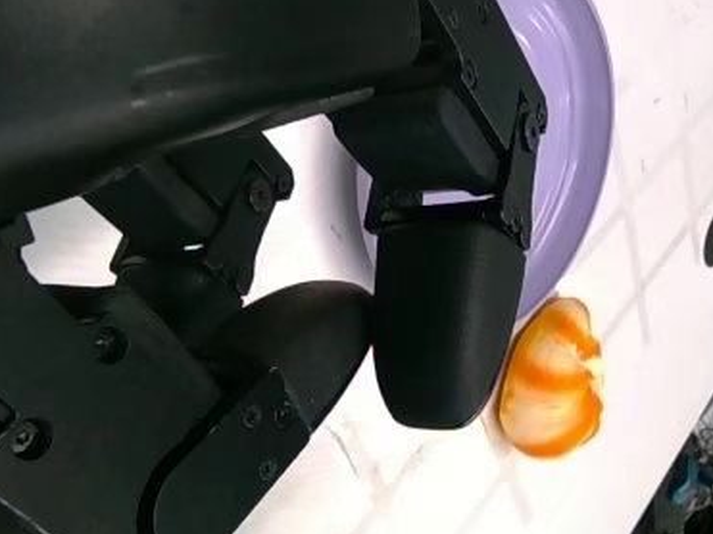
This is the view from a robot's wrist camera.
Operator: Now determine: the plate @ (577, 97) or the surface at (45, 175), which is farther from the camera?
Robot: plate @ (577, 97)
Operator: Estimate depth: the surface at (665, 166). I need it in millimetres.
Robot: 568
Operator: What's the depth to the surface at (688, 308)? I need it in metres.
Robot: 0.677
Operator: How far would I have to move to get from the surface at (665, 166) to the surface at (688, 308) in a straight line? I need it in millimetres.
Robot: 174
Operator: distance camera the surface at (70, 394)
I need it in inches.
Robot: 3.4
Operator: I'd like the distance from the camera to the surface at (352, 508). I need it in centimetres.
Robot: 41.6
